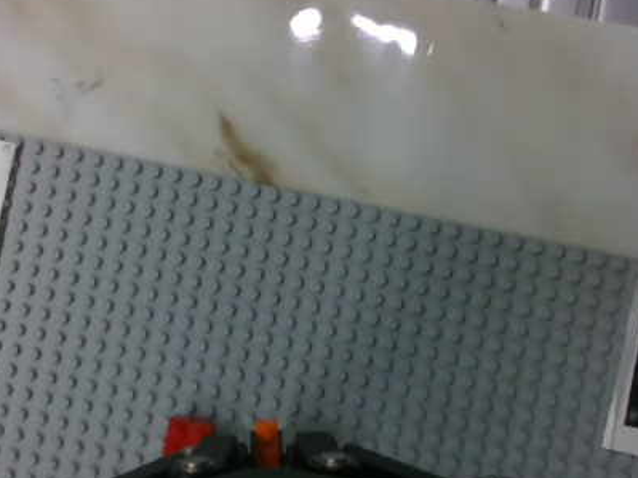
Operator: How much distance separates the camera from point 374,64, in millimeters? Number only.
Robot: 289
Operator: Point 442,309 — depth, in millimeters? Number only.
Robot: 282
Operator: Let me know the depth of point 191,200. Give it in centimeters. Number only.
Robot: 28.2
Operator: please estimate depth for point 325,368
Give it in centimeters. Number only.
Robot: 28.0
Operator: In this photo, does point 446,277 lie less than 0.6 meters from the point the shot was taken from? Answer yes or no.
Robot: yes
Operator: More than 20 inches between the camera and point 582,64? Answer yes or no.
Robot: no
